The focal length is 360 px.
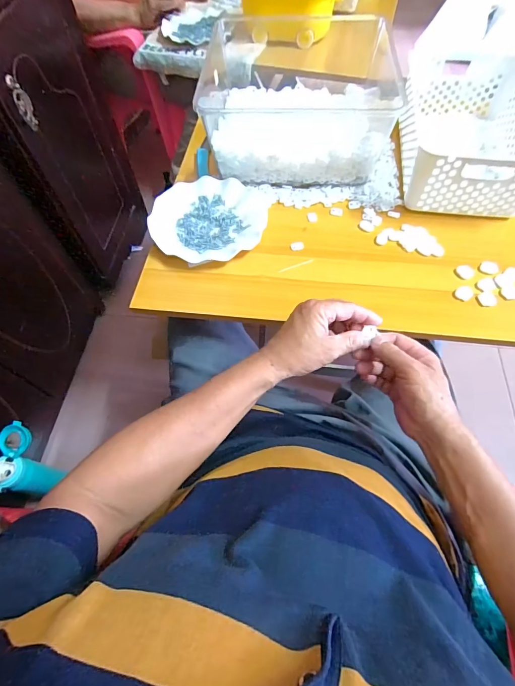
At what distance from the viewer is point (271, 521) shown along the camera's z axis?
0.920 ft

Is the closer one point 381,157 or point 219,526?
point 219,526

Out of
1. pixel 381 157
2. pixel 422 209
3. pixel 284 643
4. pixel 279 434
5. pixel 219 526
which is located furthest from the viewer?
pixel 381 157

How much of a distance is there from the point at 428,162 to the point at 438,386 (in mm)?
341

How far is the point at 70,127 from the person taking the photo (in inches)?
31.94

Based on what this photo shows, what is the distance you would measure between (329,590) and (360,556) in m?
0.04

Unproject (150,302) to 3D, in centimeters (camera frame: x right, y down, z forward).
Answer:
(-15.6, -5.9, 51.8)

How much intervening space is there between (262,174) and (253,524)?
1.742ft

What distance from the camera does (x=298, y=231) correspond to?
57.1cm

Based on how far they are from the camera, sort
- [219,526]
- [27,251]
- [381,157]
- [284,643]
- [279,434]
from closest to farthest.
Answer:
1. [284,643]
2. [219,526]
3. [279,434]
4. [381,157]
5. [27,251]

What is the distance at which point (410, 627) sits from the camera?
0.726ft

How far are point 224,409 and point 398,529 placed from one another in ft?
0.62

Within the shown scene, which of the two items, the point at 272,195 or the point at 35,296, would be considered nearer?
the point at 272,195

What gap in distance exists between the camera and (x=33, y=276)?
0.81 metres

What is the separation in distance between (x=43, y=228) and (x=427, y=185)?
796 millimetres

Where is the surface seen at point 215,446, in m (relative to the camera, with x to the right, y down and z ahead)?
(-0.045, 0.111, 0.381)

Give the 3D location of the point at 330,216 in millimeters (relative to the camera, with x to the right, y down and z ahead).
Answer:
(121, -209, 586)

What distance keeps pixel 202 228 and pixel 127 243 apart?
0.64 metres

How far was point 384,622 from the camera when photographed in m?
0.22

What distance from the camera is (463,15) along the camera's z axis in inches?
64.16

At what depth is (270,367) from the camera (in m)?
0.38

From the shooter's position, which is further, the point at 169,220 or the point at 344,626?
the point at 169,220

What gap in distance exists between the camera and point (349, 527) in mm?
280
